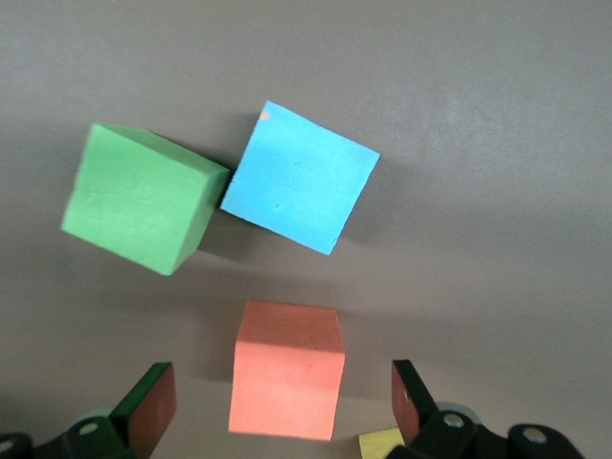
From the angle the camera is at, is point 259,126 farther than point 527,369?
No

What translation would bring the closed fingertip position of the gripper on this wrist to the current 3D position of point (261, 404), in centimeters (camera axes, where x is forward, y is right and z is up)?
(4.8, -1.6, -4.1)

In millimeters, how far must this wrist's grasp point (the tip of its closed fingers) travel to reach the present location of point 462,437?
85

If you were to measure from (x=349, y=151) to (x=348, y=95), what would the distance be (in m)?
0.067

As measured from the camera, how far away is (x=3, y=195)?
0.239 metres

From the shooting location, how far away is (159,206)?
188 millimetres

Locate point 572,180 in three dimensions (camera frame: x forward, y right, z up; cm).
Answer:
(24.2, 17.5, 3.4)

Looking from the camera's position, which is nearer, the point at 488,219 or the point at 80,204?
the point at 80,204

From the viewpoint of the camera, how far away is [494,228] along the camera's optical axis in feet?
0.819

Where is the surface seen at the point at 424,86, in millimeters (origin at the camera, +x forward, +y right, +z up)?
(229, 72, 90)

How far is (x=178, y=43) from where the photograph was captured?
22.2 cm

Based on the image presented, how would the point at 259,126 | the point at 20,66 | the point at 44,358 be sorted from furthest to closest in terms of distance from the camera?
1. the point at 44,358
2. the point at 20,66
3. the point at 259,126

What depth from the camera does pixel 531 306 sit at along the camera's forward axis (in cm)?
26.3

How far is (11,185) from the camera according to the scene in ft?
0.782

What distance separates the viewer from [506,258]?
0.835 feet

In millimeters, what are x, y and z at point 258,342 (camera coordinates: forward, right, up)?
(207, -28, -63)

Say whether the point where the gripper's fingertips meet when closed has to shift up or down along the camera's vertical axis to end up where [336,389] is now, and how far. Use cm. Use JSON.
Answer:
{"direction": "down", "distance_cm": 3.1}

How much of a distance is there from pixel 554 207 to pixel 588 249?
4.0 centimetres

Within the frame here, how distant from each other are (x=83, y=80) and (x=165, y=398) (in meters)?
0.198

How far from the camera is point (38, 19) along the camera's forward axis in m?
0.218

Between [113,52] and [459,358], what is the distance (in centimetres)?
31.1

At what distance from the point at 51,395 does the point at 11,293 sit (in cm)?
8.3

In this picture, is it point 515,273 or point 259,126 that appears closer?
point 259,126

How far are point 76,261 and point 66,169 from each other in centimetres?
6.2

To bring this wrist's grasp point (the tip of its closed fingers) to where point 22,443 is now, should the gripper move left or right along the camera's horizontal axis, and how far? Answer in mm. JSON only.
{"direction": "left", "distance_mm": 64}

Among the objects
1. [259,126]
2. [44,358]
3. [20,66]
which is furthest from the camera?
[44,358]

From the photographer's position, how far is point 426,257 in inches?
10.00
